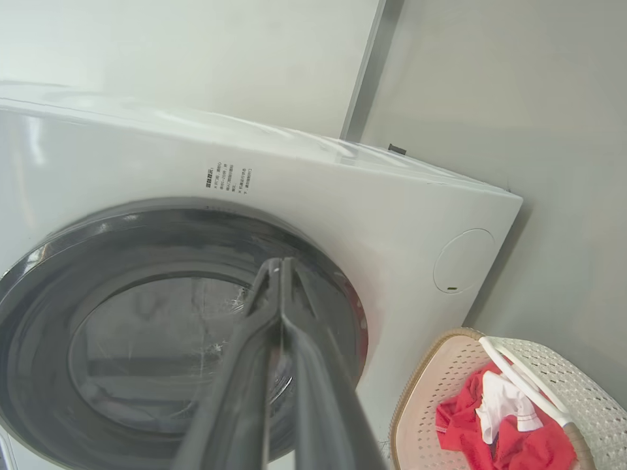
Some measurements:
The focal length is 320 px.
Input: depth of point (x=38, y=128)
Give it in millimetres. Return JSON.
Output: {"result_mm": 285}
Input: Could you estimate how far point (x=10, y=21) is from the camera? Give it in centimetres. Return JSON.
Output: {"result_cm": 64.9}
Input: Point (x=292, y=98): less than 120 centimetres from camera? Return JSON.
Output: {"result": true}
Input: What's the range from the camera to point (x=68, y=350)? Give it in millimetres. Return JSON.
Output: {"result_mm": 353}
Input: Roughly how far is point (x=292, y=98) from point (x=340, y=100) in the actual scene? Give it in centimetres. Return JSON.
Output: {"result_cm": 13.2}
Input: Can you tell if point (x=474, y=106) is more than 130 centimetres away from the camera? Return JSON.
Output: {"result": false}
